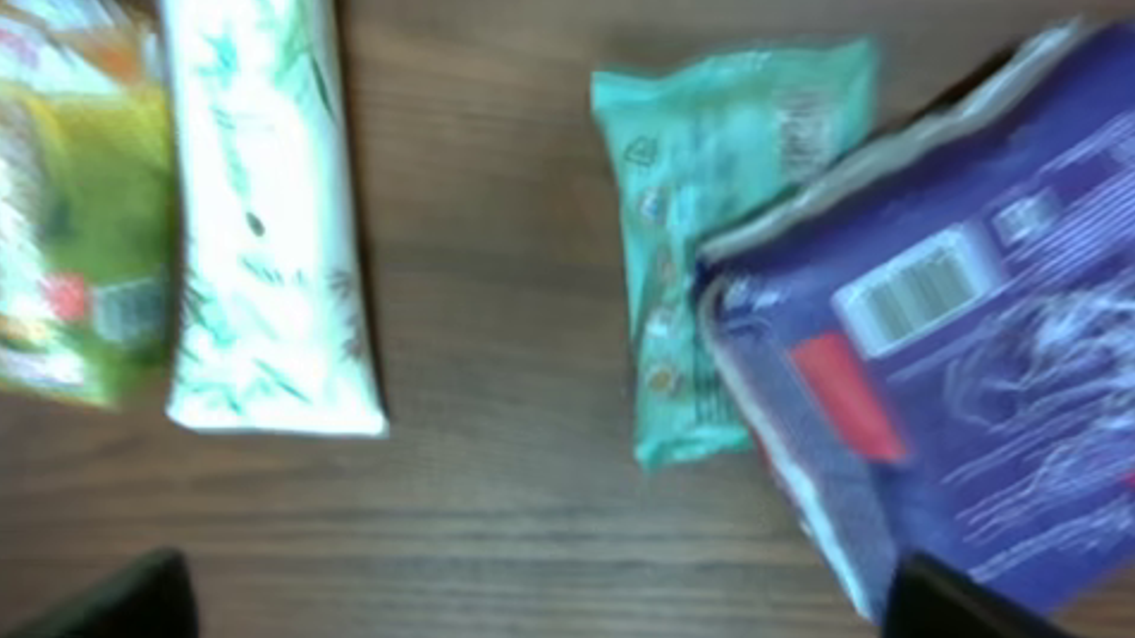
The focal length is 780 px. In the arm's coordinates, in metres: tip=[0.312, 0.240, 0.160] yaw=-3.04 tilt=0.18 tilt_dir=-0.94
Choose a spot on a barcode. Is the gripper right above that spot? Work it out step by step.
Barcode: pixel (937, 278)
Going straight down, the gripper lands at: (586, 269)
Offset right in the picture ≈ 0.083 m
Offset up in the picture ≈ 0.019 m
Picture right, in the arm's axes = (cos(yaw), sin(yaw)) = (cos(-3.04), sin(-3.04)) = (-0.995, -0.101)
Picture up, in the arm's axes = (-sin(yaw), cos(yaw)) = (0.101, -0.995)
Move = offset right · picture right + offset up · picture up = 0.083 · (-0.995, -0.101) + 0.019 · (0.101, -0.995) = (-0.081, -0.027) m
Goal = tip + move = (0.312, 0.240) + (-0.081, -0.027) = (0.231, 0.213) m
Length of the move = √((-0.081)² + (-0.027)²) = 0.085 m
Lined up (within 0.02 m)? 0.085 ≥ 0.02, so no
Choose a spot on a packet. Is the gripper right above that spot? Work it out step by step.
Packet: pixel (46, 56)
Going straight down, the gripper lands at: (586, 269)
Offset right in the picture ≈ -0.163 m
Offset up in the picture ≈ 0.068 m
Picture right, in the arm's axes = (cos(yaw), sin(yaw)) = (cos(-3.04), sin(-3.04)) = (-0.995, -0.101)
Picture up, in the arm's axes = (-sin(yaw), cos(yaw)) = (0.101, -0.995)
Move = offset right · picture right + offset up · picture up = -0.163 · (-0.995, -0.101) + 0.068 · (0.101, -0.995) = (0.169, -0.051) m
Goal = tip + move = (0.312, 0.240) + (0.169, -0.051) = (0.481, 0.189) m
Length of the move = √(0.169² + (-0.051)²) = 0.177 m
Lined up (within 0.02 m)? 0.177 ≥ 0.02, so no
